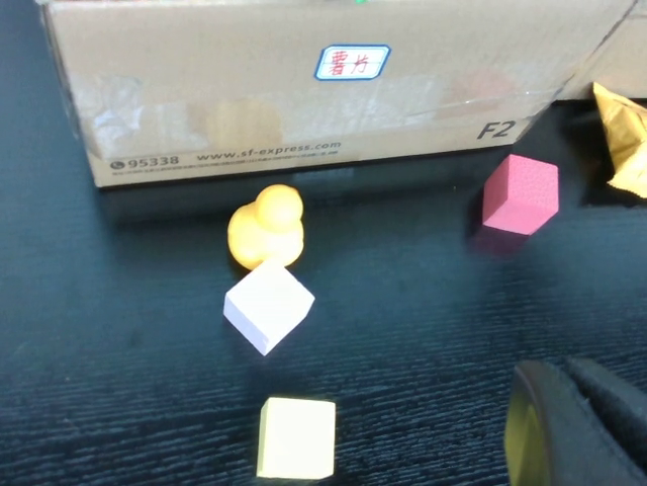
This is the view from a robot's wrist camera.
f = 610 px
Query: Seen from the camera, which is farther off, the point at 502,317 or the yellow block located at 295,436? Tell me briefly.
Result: Probably the point at 502,317.
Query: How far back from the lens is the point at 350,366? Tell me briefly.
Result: 375 millimetres.
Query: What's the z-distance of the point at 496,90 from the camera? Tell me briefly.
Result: About 390 millimetres.
